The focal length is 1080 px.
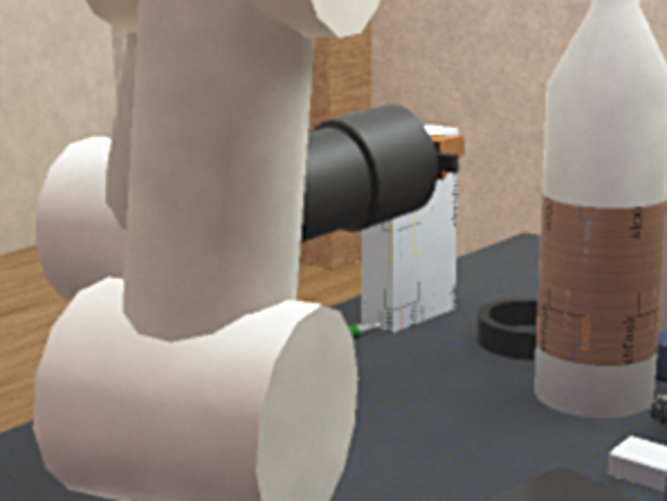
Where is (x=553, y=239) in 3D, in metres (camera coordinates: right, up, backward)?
(0.156, 0.007, -0.764)

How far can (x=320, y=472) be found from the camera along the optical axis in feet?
1.679

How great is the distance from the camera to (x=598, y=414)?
30.50 inches

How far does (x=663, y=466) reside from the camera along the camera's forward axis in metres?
0.665

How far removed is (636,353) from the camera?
76.6 centimetres

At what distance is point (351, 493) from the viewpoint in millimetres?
675

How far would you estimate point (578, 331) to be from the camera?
76.4 cm

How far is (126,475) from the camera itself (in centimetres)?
48.6

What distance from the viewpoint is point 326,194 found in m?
0.711

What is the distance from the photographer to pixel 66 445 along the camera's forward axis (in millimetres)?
493
